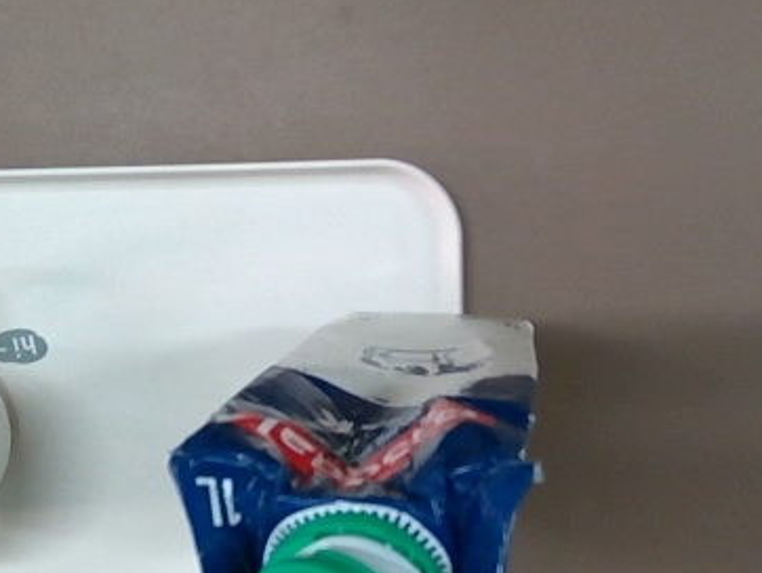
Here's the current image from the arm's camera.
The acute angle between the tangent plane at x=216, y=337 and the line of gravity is 89°.
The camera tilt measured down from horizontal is 83°.
